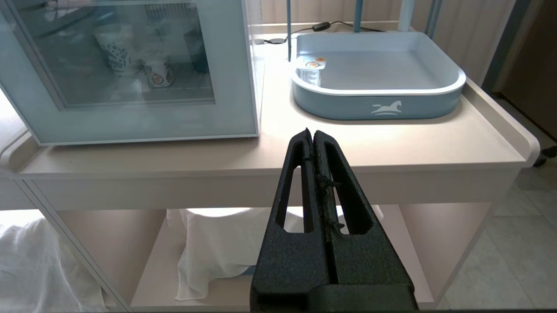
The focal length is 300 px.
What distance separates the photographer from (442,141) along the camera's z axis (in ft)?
1.675

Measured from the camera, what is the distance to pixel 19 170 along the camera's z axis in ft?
1.642

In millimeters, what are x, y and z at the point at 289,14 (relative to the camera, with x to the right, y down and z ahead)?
(29, -377, 808)

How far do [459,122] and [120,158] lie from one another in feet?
1.964

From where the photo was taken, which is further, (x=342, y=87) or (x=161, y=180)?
(x=342, y=87)

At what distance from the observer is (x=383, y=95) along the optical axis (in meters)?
0.535

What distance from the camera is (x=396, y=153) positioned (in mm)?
491

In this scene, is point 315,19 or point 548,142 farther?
point 548,142

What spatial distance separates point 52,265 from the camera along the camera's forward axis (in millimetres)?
803

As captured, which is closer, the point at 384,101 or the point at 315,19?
the point at 384,101

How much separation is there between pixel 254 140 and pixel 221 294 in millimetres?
510

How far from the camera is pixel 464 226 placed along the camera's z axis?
0.640m

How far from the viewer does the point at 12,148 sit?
0.502 m

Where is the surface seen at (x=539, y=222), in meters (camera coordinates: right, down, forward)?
(1.244, 0.317, 1.401)

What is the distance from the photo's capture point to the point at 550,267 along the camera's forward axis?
125.3 cm

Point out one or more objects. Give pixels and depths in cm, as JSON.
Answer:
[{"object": "cup", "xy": [157, 71], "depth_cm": 45.2}]

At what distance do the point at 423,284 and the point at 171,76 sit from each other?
80.6cm

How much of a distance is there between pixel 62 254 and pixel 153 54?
2.136 feet
